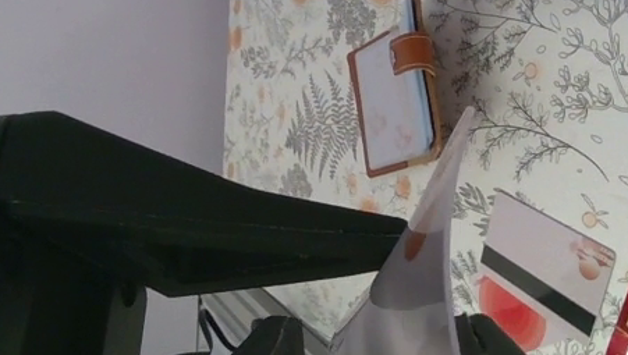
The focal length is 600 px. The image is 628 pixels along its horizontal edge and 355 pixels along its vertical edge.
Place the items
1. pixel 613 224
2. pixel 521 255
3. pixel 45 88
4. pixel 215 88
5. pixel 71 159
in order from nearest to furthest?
pixel 71 159 < pixel 613 224 < pixel 521 255 < pixel 45 88 < pixel 215 88

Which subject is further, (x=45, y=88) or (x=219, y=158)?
(x=219, y=158)

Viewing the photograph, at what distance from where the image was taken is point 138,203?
11.6 centimetres

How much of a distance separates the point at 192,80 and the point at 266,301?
319mm

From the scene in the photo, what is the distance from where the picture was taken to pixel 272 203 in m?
0.121

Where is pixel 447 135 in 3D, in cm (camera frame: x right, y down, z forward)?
(9.1, -2.8, 39.9)

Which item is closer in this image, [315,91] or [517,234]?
[517,234]

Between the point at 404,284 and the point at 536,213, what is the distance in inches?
9.69

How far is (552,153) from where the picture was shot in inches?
12.54

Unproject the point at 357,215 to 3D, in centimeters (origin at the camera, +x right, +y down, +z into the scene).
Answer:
(0.9, 0.8, 12.4)

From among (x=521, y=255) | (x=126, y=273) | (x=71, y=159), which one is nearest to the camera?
(x=71, y=159)

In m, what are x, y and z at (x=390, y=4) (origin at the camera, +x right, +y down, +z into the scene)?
(0.059, -0.133, 0.447)

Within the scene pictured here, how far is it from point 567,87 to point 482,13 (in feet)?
0.271

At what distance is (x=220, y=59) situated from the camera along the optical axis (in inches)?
32.43

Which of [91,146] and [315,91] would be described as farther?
[315,91]

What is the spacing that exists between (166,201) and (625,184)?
0.794 feet

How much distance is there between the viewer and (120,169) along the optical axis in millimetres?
118

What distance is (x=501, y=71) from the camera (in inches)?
13.70

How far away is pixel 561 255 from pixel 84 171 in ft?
0.884

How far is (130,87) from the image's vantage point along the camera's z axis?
2.550ft

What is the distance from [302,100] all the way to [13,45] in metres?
0.365

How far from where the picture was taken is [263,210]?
0.120 metres

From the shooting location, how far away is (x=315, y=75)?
55.9 cm
